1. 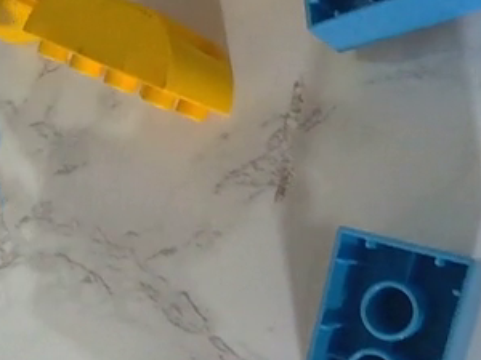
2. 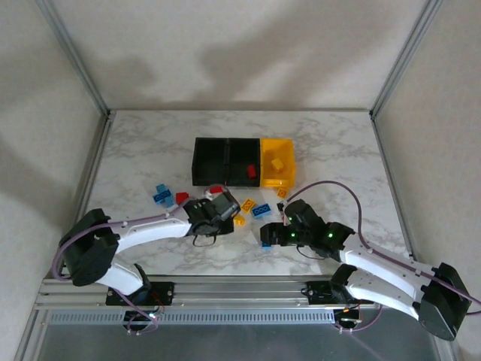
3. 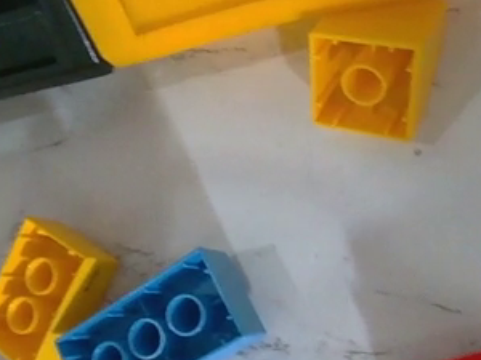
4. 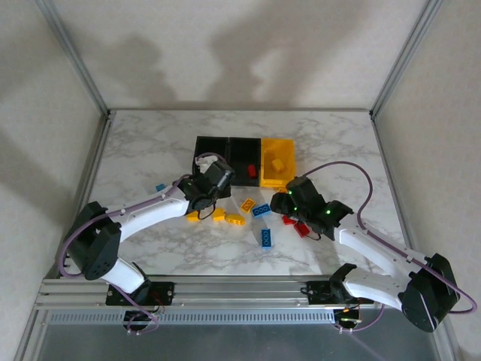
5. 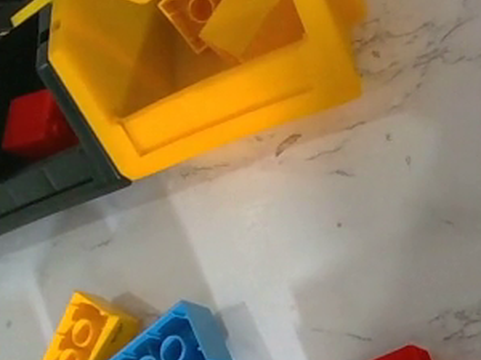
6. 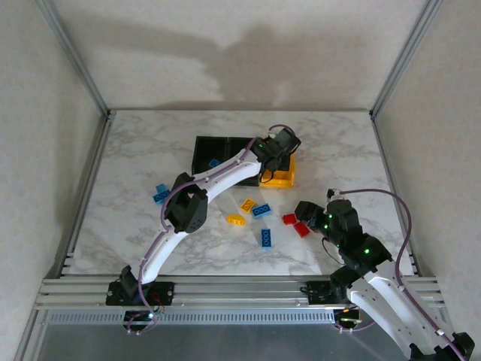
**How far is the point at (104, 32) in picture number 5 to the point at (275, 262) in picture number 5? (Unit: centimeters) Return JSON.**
{"estimate_cm": 13.6}

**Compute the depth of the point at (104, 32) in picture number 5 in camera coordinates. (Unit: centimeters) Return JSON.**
{"estimate_cm": 30.6}

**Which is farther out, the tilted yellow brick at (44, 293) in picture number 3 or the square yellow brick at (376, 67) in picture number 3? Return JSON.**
{"estimate": "tilted yellow brick"}

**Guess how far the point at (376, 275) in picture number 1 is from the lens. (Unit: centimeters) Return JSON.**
{"estimate_cm": 14.9}

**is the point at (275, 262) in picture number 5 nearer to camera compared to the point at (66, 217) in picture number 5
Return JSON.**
{"estimate": true}

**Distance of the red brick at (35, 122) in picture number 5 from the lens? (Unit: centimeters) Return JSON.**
{"estimate_cm": 35.4}

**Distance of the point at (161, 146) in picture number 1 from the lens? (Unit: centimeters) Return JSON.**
{"estimate_cm": 20.7}

